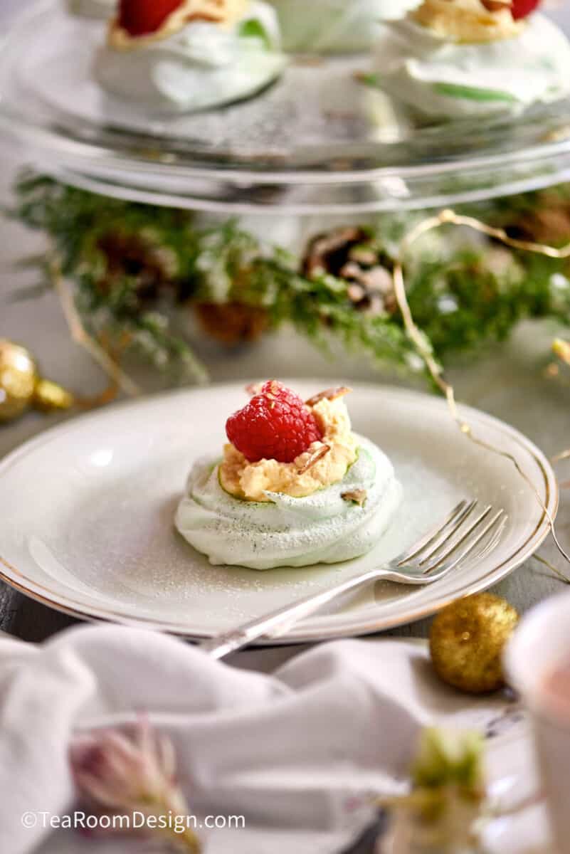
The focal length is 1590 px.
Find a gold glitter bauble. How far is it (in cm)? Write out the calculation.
Pixel: (472, 642)
Endpoints: (459, 688), (487, 593)
Span in pixels = sqrt((487 - 459)^2 + (688 - 593)^2) = 99 px
True span: about 2.6 cm
Distance = focal length * true span / span in pixels = 1590 * 2.6 / 99 = 41.8 cm
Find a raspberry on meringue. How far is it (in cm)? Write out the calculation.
Pixel: (292, 490)
Endpoints: (176, 522), (391, 465)
Span in pixels = sqrt((391 - 176)^2 + (522 - 465)^2) = 222 px
True span: about 6.6 cm
Distance = focal length * true span / span in pixels = 1590 * 6.6 / 222 = 47.3 cm
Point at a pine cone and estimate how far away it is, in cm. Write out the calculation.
Pixel: (354, 267)
Endpoints: (317, 235), (397, 303)
Span in pixels = sqrt((397 - 317)^2 + (303 - 235)^2) = 105 px
True span: about 3.9 cm
Distance = focal length * true span / span in pixels = 1590 * 3.9 / 105 = 59.1 cm
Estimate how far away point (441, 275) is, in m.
0.618
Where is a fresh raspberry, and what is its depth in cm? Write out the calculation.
Pixel: (273, 425)
Endpoints: (226, 433), (315, 419)
Span in pixels = sqrt((315 - 226)^2 + (433 - 419)^2) = 90 px
True span: about 2.7 cm
Distance = focal length * true span / span in pixels = 1590 * 2.7 / 90 = 47.7 cm
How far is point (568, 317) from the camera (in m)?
0.619
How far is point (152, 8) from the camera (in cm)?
62.4
